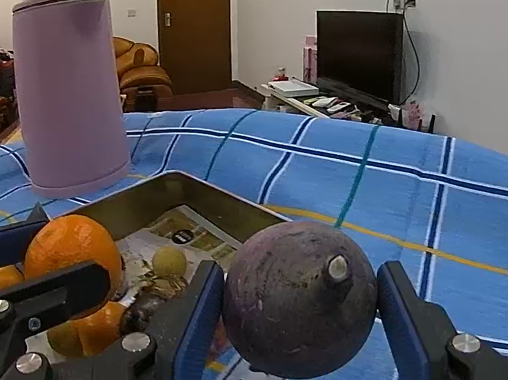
Compared with the right side of the image, does the left side show less or more of the television?
[A] more
[B] less
-> [B] less
If a background remover erased everything farther away than the nearer of the dark purple round fruit at (298, 301) and the television, would the dark purple round fruit at (298, 301) be erased?
[A] no
[B] yes
-> [A] no
Which way should a virtual pan shift the view, left or right, so that the television drifts toward the centre?
[A] right
[B] left
-> [A] right
If pixel rows were numbered from the bottom of the photo upward, which of the dark purple round fruit at (298, 301) or the television would sit on a higher-numbered row?
[A] the dark purple round fruit
[B] the television
-> [B] the television
If the camera's view of one object were obstructed by the other after lining them up, which would be getting obstructed, the television or the dark purple round fruit at (298, 301)?
[A] the television
[B] the dark purple round fruit
-> [A] the television
